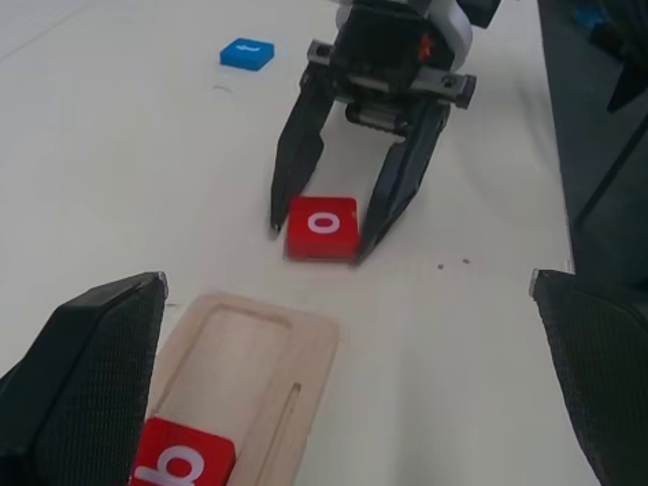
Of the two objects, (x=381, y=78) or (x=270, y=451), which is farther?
(x=381, y=78)

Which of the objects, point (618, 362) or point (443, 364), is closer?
point (618, 362)

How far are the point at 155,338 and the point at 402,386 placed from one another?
0.130 meters

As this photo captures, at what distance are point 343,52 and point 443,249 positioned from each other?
101 millimetres

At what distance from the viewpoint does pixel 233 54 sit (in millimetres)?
399

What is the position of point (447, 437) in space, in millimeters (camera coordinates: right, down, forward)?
(43, 68, 191)

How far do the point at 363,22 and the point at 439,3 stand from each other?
32 millimetres

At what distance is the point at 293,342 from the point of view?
0.208m

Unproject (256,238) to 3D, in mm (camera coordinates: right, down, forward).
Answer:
(-32, -2, 265)

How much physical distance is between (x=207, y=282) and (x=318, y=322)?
6.2cm

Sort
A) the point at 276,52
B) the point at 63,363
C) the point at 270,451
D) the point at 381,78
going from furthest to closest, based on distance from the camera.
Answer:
the point at 276,52
the point at 381,78
the point at 270,451
the point at 63,363

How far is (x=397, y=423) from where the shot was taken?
0.642ft

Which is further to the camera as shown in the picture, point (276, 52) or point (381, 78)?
point (276, 52)

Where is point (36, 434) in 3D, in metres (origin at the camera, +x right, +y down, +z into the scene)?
(-0.031, 0.021, 0.058)

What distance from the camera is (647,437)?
0.232 ft

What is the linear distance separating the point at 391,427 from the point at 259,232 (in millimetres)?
116

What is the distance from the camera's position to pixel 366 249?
0.793 feet

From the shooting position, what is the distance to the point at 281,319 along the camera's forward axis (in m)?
0.216

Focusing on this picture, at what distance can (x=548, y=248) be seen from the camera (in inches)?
10.36

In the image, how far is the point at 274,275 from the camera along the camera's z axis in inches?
9.81

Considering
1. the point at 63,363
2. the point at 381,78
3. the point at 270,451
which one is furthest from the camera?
the point at 381,78

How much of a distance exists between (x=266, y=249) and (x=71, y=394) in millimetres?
197

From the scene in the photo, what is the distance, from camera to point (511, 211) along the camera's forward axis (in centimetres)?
28.4
